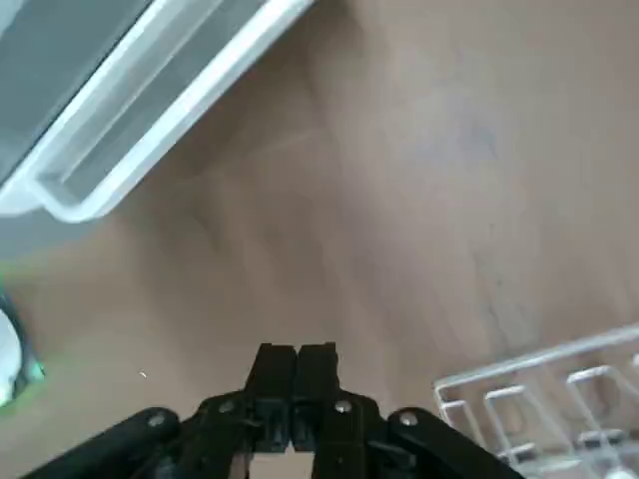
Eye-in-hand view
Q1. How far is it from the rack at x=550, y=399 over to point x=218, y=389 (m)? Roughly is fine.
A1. 0.39m

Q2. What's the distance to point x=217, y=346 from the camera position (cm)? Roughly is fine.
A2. 48cm

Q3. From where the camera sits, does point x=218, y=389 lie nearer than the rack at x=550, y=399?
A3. no

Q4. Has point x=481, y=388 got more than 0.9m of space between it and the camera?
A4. no

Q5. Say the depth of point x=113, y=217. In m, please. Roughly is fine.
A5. 0.46m

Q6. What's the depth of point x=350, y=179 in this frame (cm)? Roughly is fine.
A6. 41cm

